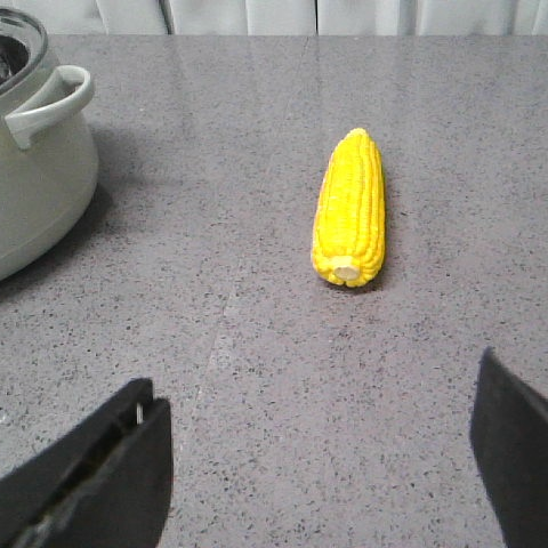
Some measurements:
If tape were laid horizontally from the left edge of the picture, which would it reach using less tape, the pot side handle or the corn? the pot side handle
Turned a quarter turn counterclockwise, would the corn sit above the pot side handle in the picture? yes
